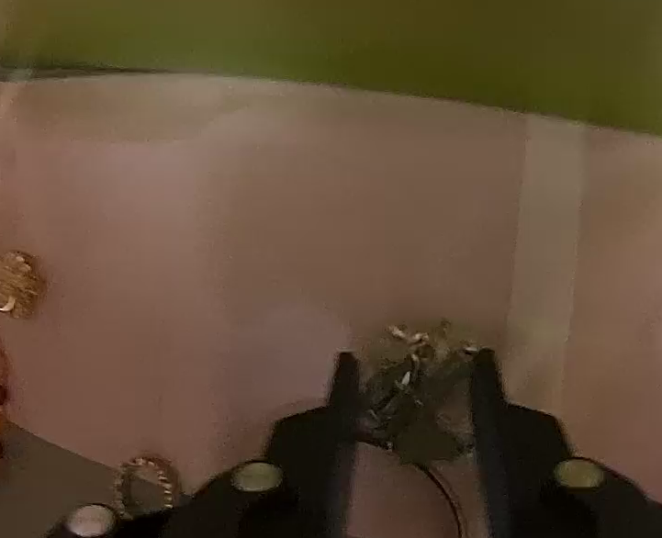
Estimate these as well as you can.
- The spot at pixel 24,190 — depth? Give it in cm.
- Looks like 18.6 cm.
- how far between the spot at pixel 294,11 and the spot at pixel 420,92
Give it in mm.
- Just about 42 mm.
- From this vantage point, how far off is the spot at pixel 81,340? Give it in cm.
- About 16.5 cm.
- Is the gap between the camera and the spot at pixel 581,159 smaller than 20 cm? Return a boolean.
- True
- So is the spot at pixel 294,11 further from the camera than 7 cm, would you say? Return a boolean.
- True
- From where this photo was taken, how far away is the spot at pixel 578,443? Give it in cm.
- That's 11.9 cm.
